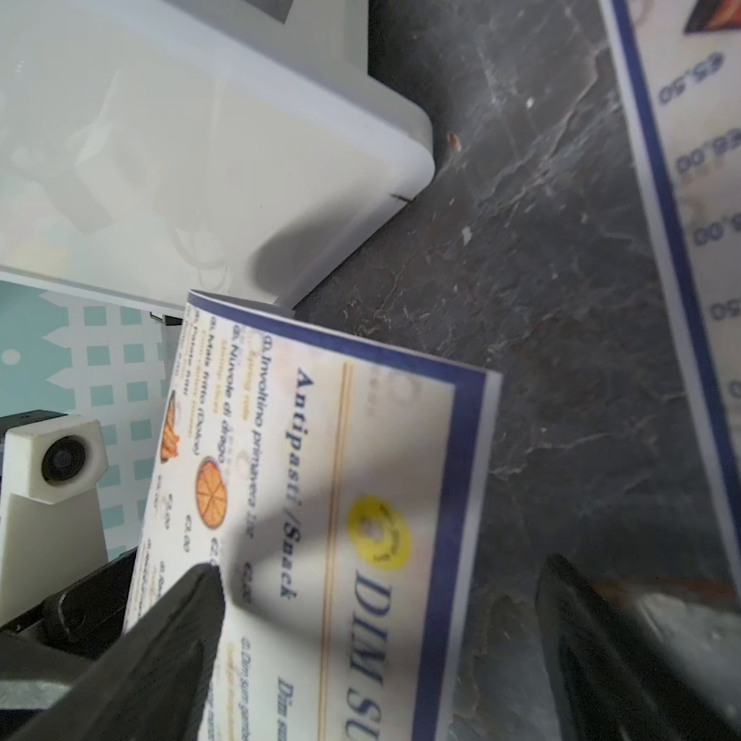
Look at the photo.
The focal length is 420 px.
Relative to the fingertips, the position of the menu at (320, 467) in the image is higher.
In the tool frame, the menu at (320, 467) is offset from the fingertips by 1 cm to the left, 3 cm up and 0 cm forward.
